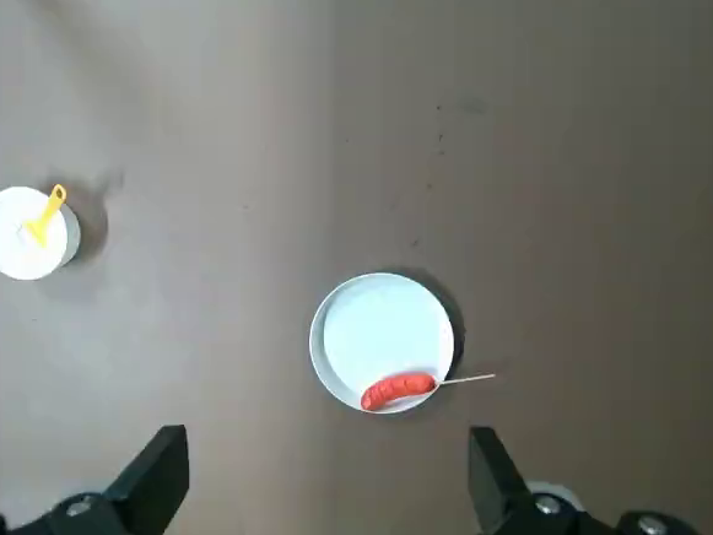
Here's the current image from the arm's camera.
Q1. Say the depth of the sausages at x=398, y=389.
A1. I'd say 23.8 inches.

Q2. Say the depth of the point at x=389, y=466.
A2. I'd say 25.3 inches.

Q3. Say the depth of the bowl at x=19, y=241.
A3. I'd say 24.5 inches.

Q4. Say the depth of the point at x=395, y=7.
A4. I'd say 22.9 inches.

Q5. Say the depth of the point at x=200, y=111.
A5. I'd say 24.2 inches.

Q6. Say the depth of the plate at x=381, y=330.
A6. I'd say 24.4 inches.

